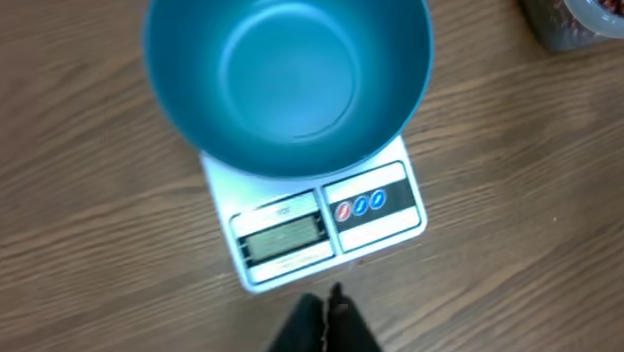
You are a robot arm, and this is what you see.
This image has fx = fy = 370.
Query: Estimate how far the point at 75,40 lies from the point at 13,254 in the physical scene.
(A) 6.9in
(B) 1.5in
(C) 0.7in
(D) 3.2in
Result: A
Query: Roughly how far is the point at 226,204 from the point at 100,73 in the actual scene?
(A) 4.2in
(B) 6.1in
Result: B
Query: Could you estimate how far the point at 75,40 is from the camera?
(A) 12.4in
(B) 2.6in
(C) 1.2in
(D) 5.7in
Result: A
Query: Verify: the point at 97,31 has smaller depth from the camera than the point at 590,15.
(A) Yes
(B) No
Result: B
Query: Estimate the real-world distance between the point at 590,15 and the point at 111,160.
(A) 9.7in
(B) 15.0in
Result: B
